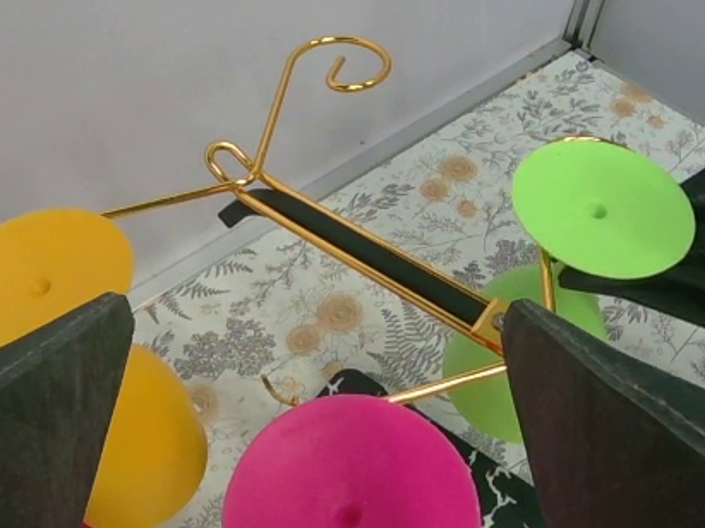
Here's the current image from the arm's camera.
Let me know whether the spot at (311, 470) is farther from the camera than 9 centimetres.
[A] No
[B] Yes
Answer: B
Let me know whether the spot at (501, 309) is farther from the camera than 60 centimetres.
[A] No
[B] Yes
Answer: A
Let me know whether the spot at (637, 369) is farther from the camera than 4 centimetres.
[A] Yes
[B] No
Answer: A
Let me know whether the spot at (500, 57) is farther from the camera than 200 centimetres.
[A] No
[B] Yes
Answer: A
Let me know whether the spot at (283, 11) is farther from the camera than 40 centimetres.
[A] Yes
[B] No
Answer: A
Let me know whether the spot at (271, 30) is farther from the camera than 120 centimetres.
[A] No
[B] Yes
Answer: A
